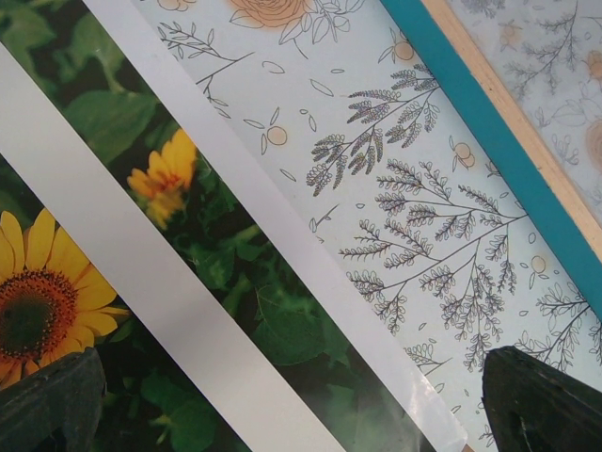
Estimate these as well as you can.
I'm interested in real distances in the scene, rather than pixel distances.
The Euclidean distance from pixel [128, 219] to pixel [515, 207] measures nineteen centimetres.
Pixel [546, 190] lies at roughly twenty centimetres from the camera.
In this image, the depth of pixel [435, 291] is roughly nineteen centimetres.
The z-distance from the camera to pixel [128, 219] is fifteen centimetres.
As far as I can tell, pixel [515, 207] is twenty-one centimetres from the camera.
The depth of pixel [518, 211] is twenty-two centimetres.
